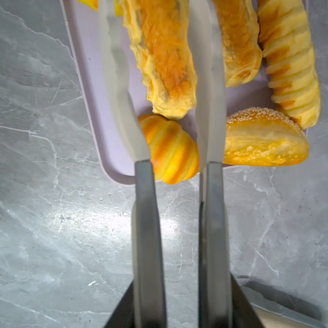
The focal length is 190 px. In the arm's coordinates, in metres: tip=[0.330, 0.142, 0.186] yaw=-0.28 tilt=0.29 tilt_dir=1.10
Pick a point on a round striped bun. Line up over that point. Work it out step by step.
Round striped bun: at (172, 156)
Where the gripper would land: (173, 182)
Error right in the image: about -0.002 m
Error up in the image: about 0.041 m
Image right, in the arm's axes = (cos(yaw), sin(yaw)) = (cos(-0.28), sin(-0.28)) = (0.961, -0.276)
Image up, in the arm's axes = (-sin(yaw), cos(yaw)) = (0.276, 0.961)
Move = error right * image right + error up * image up = -0.002 * (0.961, -0.276) + 0.041 * (0.276, 0.961) = (0.009, 0.040) m
Goal = tip + move = (0.330, 0.142) + (0.009, 0.040) = (0.339, 0.182) m
Length of the move = sqrt(0.009^2 + 0.040^2) = 0.041 m
Lined up before the move (within 0.02 m)? 0.041 >= 0.02, so no
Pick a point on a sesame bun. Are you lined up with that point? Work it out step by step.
Sesame bun: at (264, 143)
Where the gripper would land: (173, 182)
Error right in the image: about 0.092 m
Error up in the image: about 0.053 m
Image right, in the arm's axes = (cos(yaw), sin(yaw)) = (cos(-0.28), sin(-0.28)) = (0.961, -0.276)
Image up, in the arm's axes = (-sin(yaw), cos(yaw)) = (0.276, 0.961)
Move = error right * image right + error up * image up = 0.092 * (0.961, -0.276) + 0.053 * (0.276, 0.961) = (0.103, 0.026) m
Goal = tip + move = (0.330, 0.142) + (0.103, 0.026) = (0.433, 0.168) m
Length of the move = sqrt(0.103^2 + 0.026^2) = 0.106 m
Lined up (within 0.02 m)? 0.106 >= 0.02, so no
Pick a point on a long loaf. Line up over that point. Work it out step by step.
Long loaf: at (163, 59)
Where the gripper would land: (173, 182)
Error right in the image: about -0.010 m
Error up in the image: about 0.127 m
Image right, in the arm's axes = (cos(yaw), sin(yaw)) = (cos(-0.28), sin(-0.28)) = (0.961, -0.276)
Image up, in the arm's axes = (-sin(yaw), cos(yaw)) = (0.276, 0.961)
Move = error right * image right + error up * image up = -0.010 * (0.961, -0.276) + 0.127 * (0.276, 0.961) = (0.025, 0.125) m
Goal = tip + move = (0.330, 0.142) + (0.025, 0.125) = (0.355, 0.267) m
Length of the move = sqrt(0.025^2 + 0.125^2) = 0.127 m
Lined up before the move (within 0.02 m)? 0.127 >= 0.02, so no
